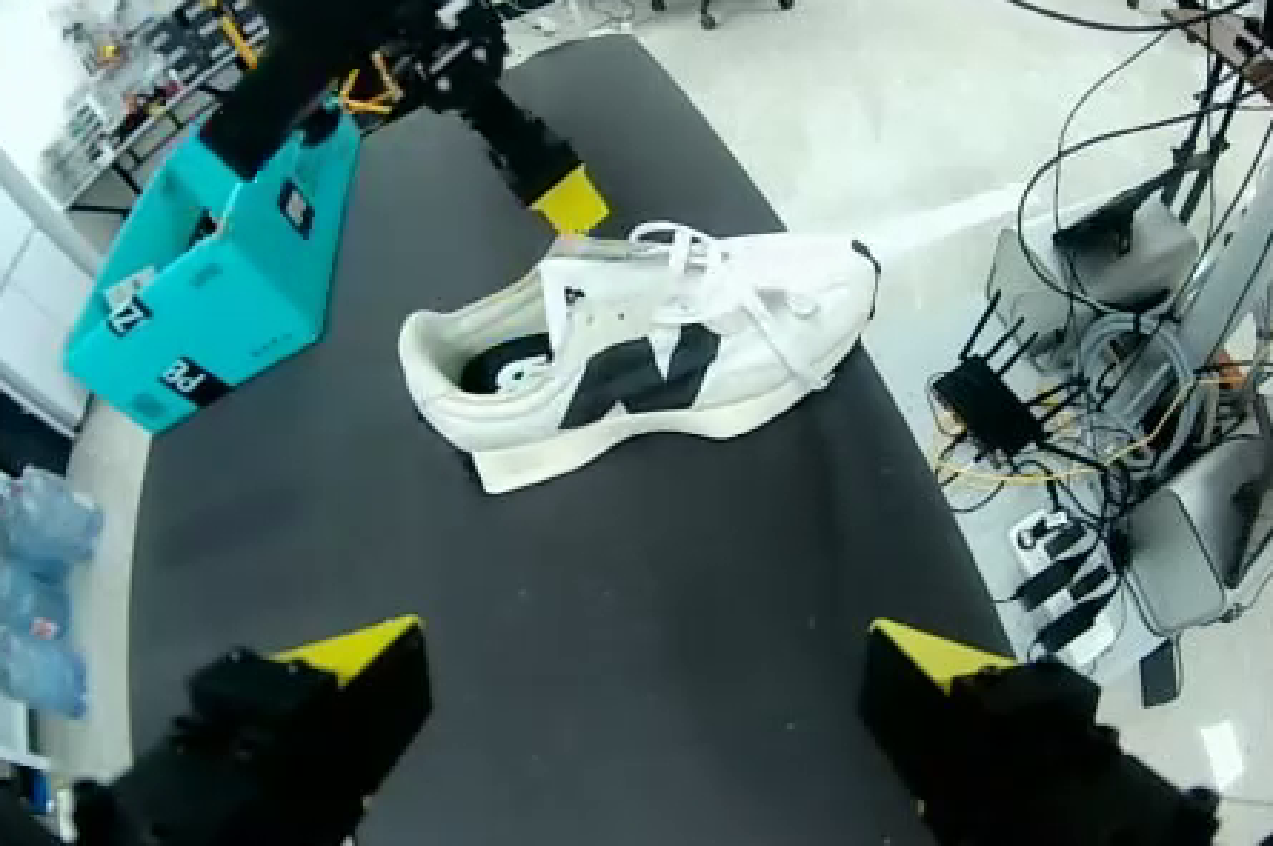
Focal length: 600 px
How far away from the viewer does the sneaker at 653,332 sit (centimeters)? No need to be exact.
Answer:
It's 32 centimeters away.
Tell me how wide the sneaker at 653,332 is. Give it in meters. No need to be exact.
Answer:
Just about 0.12 meters.
